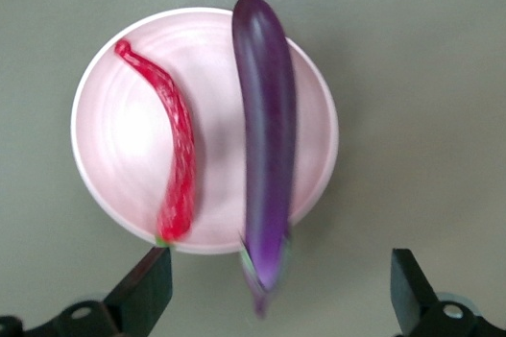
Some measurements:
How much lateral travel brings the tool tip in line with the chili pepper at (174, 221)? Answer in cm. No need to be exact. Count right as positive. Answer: -9
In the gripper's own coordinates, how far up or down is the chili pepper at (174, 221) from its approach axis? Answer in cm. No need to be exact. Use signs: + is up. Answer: -3
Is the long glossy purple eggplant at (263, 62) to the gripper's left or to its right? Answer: left
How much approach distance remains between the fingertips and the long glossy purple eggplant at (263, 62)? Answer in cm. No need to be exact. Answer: 8
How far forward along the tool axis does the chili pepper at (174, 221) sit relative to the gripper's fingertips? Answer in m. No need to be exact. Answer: 0.12
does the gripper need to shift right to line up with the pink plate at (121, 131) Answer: no
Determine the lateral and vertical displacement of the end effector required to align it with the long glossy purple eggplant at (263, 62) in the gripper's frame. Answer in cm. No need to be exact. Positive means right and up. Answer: [-2, 9]
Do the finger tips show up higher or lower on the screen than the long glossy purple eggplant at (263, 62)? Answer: lower
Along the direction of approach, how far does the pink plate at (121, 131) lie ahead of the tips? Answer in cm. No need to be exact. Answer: 13
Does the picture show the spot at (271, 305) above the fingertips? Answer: no
